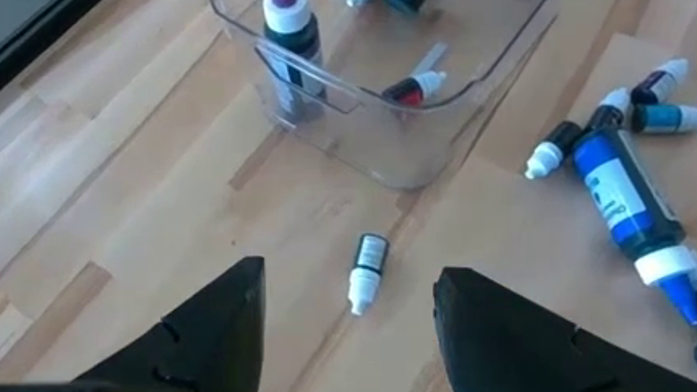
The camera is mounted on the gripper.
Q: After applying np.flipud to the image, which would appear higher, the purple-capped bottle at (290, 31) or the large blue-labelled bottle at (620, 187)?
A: The large blue-labelled bottle.
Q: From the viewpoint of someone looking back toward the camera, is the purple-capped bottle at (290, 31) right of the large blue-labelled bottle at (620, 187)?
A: Yes.
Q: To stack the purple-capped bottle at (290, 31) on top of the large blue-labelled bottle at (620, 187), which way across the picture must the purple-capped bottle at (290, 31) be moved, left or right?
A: Right.
